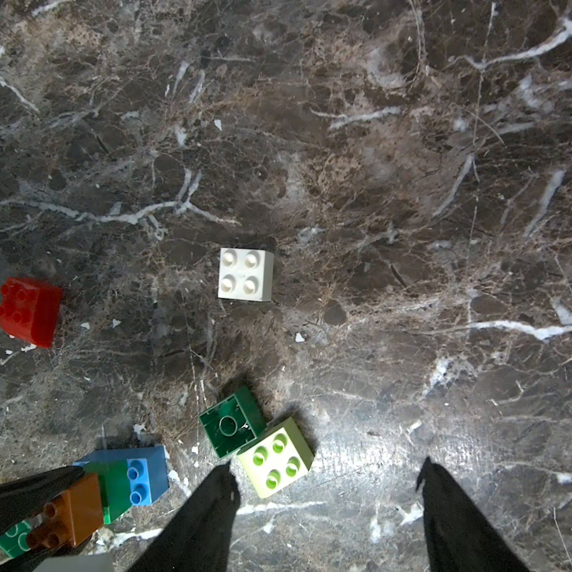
Operator: In a left-right mirrored copy of the photo, which side of the blue brick at (148, 479) is the light green brick at (276, 459) on, right or left?
Robot: left
Operator: Counting objects from the left edge of the photo, would the blue brick at (148, 479) be counted before the light green brick at (276, 459)?
Robot: yes
